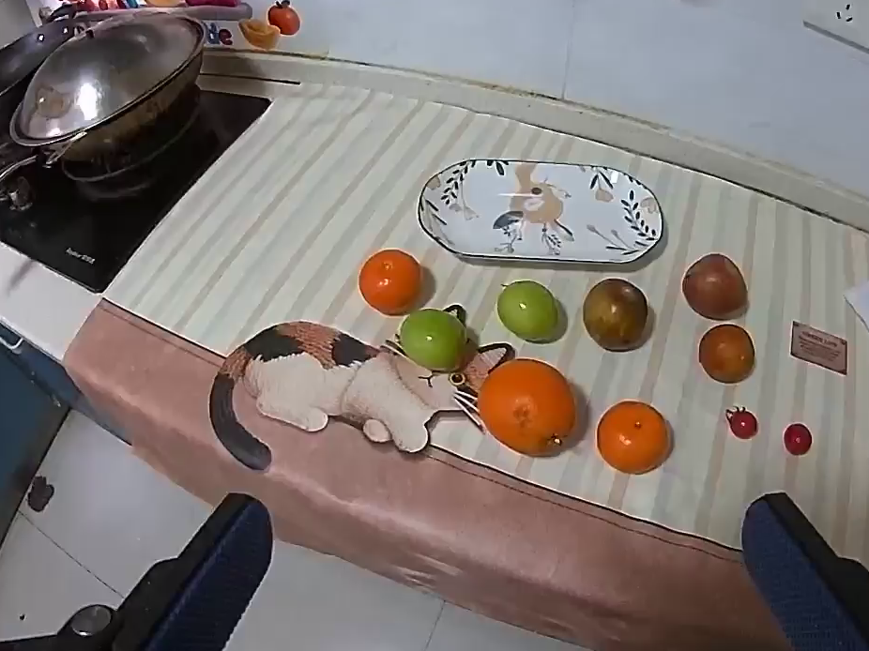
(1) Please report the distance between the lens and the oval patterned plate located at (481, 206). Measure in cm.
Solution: 65 centimetres.
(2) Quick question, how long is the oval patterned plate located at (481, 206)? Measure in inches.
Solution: 11 inches.
